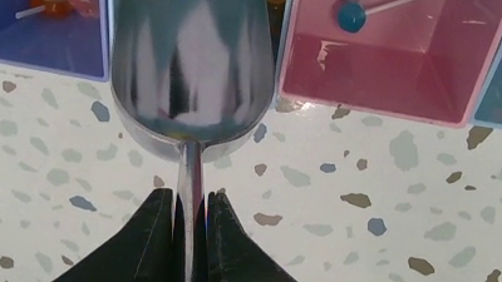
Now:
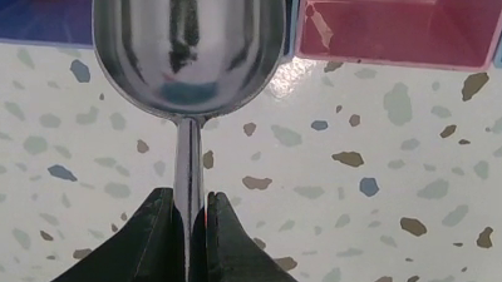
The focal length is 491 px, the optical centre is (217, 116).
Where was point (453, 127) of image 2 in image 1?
[459, 173]
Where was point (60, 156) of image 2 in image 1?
[81, 187]
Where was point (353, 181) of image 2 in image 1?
[361, 220]
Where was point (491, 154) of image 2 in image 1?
[497, 200]
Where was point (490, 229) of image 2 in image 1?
[498, 272]
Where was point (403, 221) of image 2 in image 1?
[411, 260]
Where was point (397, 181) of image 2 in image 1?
[404, 222]
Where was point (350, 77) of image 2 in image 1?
[357, 124]
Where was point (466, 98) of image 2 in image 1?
[471, 147]
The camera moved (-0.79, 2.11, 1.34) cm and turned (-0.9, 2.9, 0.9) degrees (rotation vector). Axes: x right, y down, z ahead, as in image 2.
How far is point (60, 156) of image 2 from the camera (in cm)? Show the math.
Same point in image 1: (81, 187)
Lens distortion: small
With the camera's turn undone = (81, 187) rotated by (0.9, -2.9, -0.9) degrees = (55, 183)
Parallax in y = 183 - 156 = 27 px
Pixels from centre = 183 - 116 = 67 px
Depth = (focal length × move down - pixels from centre × move ahead) / parallax = (491 × 2.11 - 67 × 1.34) / 27 = (1036.01 - 89.78) / 27 = 946.23 / 27 = 35.0 cm
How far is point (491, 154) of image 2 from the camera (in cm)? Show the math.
Same point in image 1: (497, 200)
Lens distortion: small
With the camera's turn undone = (497, 200) rotated by (0.9, -2.9, -0.9) degrees = (466, 186)
Parallax in y = 186 - 154 = 32 px
Pixels from centre = 186 - 116 = 70 px
Depth = (focal length × move down - pixels from centre × move ahead) / parallax = (491 × 2.11 - 70 × 1.34) / 32 = (1036.01 - 93.8) / 32 = 942.21 / 32 = 29.4 cm
